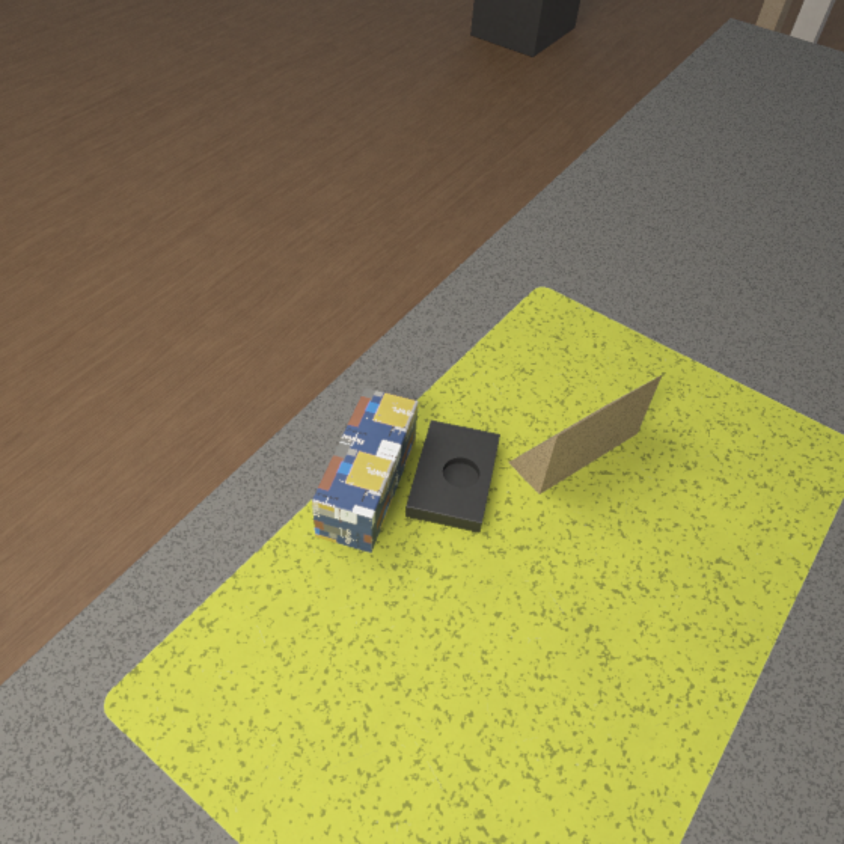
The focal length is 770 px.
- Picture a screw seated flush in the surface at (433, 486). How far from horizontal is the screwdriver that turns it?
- about 90 deg
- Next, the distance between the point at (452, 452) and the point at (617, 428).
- about 14.9 centimetres
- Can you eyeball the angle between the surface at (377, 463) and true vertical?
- about 90 deg
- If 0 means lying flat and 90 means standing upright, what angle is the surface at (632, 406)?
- about 90 deg
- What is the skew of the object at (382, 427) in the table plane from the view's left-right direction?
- about 74 deg
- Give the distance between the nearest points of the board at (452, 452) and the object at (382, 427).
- about 1.0 centimetres
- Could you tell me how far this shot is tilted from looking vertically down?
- about 40 deg
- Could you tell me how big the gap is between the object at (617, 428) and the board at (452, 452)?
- about 1.2 centimetres
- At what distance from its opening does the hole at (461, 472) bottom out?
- about 0.8 centimetres
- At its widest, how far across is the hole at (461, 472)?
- about 3.3 centimetres
